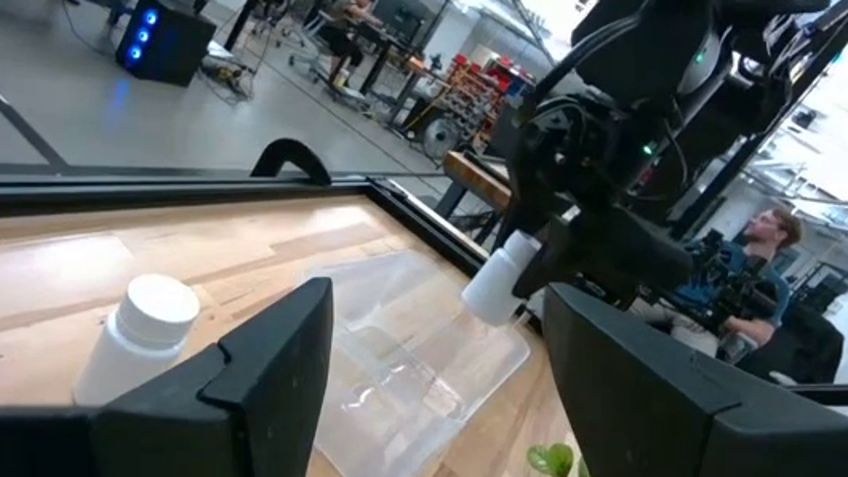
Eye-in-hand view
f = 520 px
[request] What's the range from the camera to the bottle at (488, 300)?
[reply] about 39.7 centimetres
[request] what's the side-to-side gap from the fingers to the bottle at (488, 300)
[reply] right: 5.8 centimetres
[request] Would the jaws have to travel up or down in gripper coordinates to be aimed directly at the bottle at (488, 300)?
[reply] down
